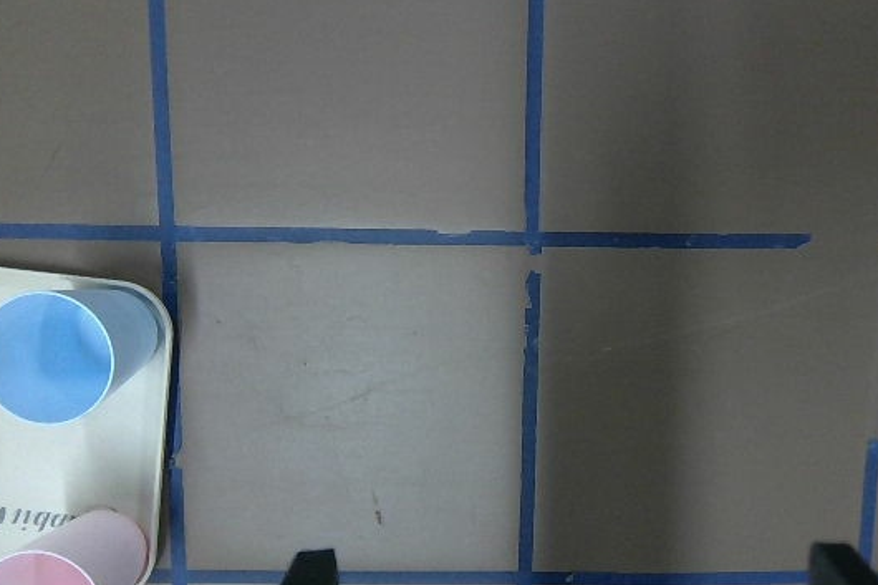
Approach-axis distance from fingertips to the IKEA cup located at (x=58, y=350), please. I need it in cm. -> about 32.1 centimetres
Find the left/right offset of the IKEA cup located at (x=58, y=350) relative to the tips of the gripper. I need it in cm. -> 29.9 centimetres left
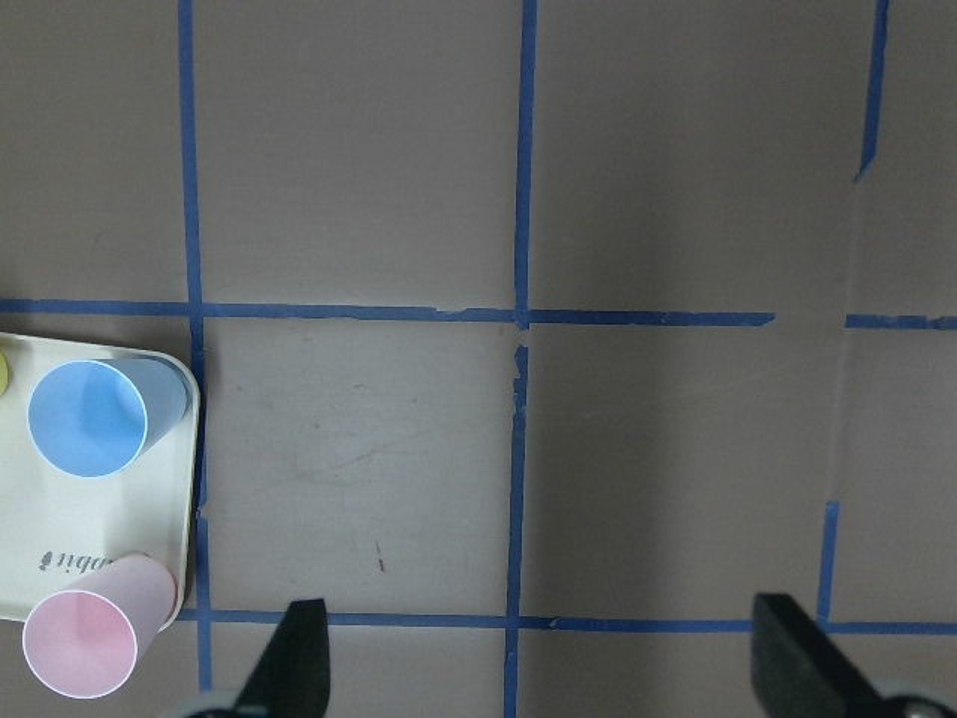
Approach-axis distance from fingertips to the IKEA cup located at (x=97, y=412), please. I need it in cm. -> about 32.8 centimetres
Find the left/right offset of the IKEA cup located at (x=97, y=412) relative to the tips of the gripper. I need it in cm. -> 28.7 centimetres left
